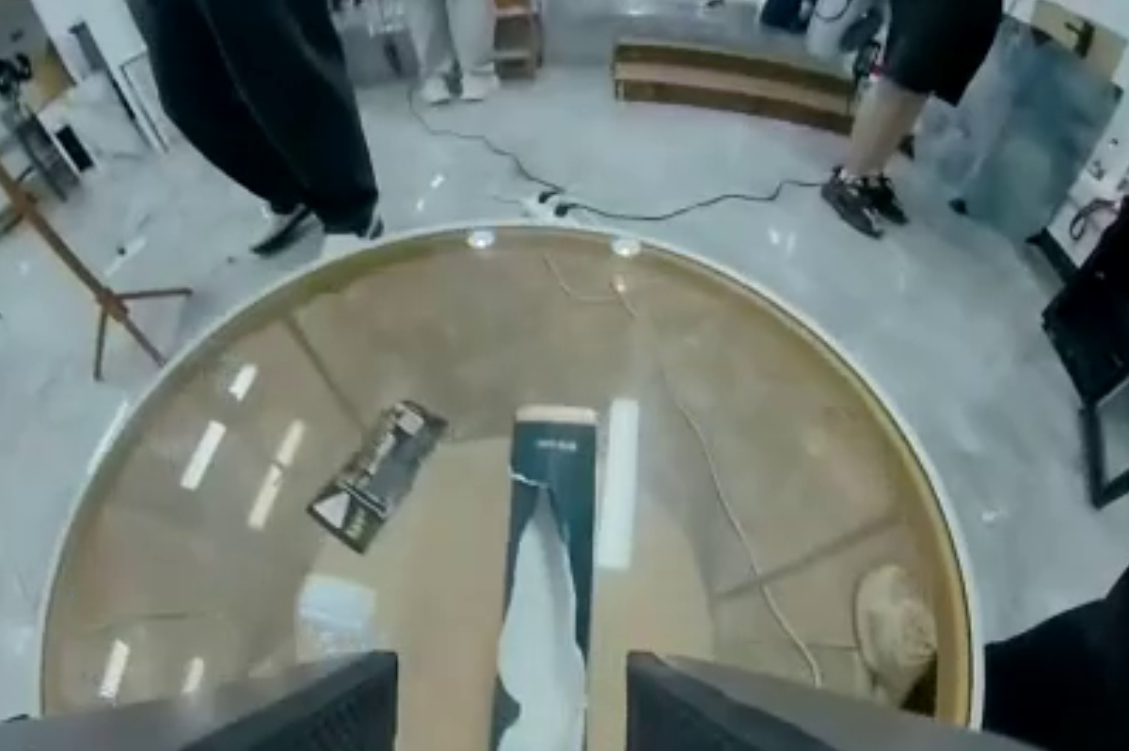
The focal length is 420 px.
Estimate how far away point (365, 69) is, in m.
1.983
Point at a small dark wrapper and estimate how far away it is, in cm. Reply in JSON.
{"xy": [371, 470], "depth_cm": 23.3}
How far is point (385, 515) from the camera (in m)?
0.221
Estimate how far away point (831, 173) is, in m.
1.228
